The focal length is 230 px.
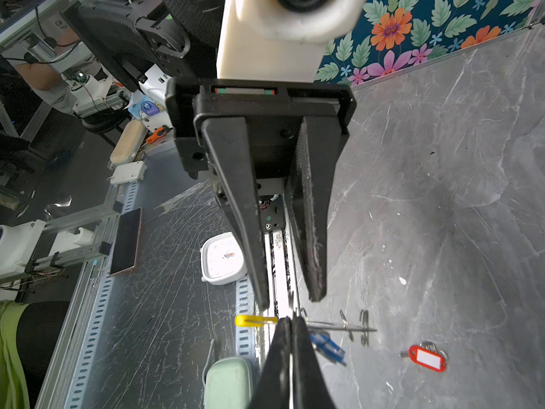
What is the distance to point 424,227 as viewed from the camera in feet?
1.341

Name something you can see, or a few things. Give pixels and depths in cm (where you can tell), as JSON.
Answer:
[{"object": "small blue-tagged key", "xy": [328, 346]}, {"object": "small red-tagged key", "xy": [427, 358], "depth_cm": 33.0}]

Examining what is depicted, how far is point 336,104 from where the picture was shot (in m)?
0.128

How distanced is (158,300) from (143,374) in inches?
4.93

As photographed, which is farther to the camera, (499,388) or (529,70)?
(529,70)

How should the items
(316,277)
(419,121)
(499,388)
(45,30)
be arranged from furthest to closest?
(45,30) → (419,121) → (499,388) → (316,277)

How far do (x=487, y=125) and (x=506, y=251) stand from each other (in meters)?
0.257

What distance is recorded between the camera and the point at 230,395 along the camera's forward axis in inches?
14.59

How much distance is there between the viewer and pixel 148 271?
58.3cm

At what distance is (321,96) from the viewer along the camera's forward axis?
0.127 meters

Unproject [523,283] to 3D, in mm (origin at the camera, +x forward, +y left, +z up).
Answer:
(326, -387, -114)

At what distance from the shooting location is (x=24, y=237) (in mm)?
732

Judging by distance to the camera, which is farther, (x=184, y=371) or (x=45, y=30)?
(x=45, y=30)

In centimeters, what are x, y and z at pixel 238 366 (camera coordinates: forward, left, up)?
(39.0, 5.4, -24.7)

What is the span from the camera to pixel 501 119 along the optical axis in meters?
0.439

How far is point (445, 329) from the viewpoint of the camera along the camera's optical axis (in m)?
0.339

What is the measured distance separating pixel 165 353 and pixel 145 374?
0.048m

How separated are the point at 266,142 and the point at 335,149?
0.036m
